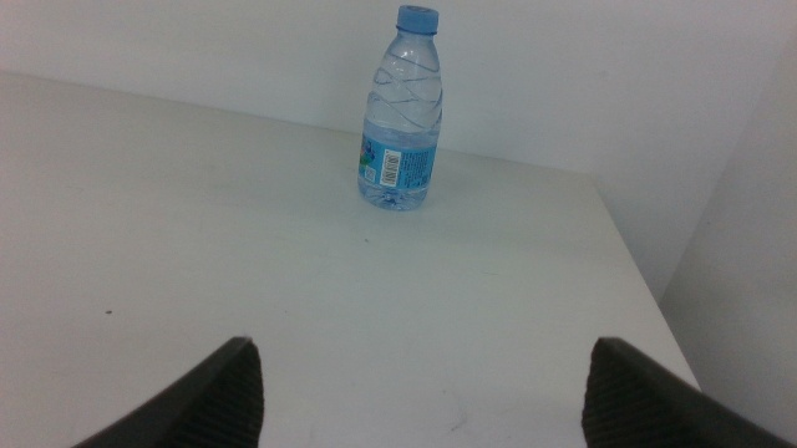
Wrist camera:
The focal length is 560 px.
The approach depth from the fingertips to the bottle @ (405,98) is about 35 centimeters.
